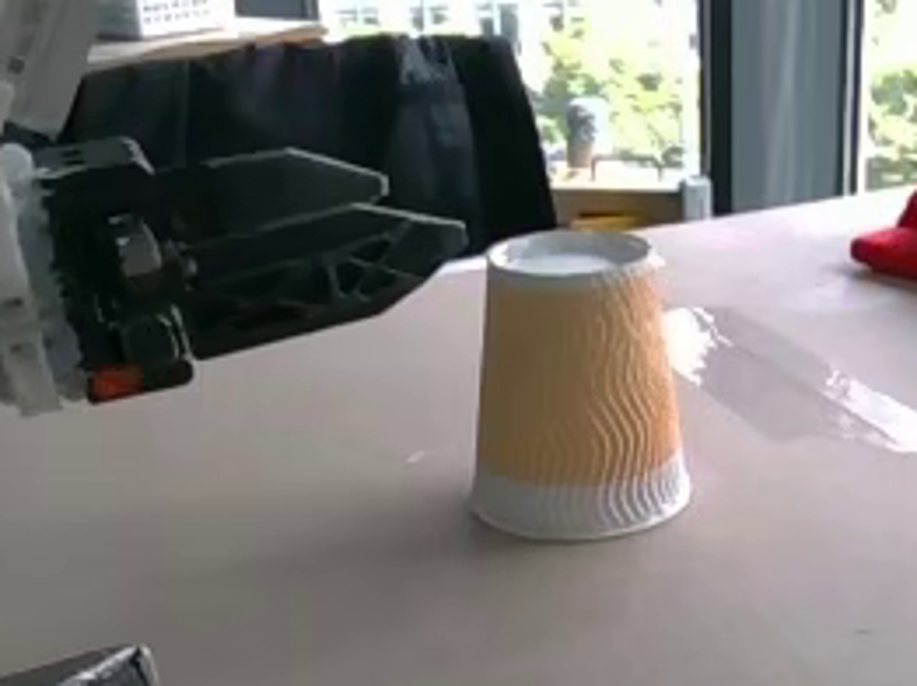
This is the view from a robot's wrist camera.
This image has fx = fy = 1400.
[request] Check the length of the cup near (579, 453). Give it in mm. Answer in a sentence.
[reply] It's 97 mm long.
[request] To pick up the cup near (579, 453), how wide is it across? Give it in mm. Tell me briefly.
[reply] Close to 60 mm.
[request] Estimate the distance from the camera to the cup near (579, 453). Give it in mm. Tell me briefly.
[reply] 429 mm, roughly.
